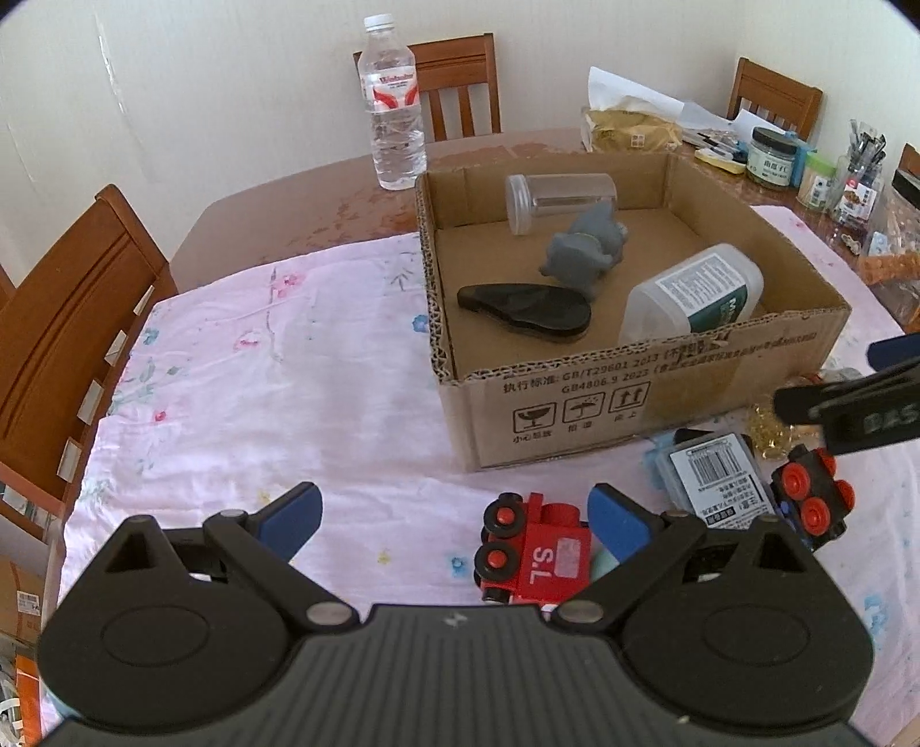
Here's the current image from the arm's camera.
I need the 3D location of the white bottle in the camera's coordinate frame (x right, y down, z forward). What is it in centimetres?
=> (12.1, -4.5, 18.9)
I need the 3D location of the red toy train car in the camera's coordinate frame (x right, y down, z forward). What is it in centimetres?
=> (3.5, 7.1, 16.7)
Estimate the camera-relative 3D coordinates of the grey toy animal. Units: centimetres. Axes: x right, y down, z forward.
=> (8.1, -8.5, 25.2)
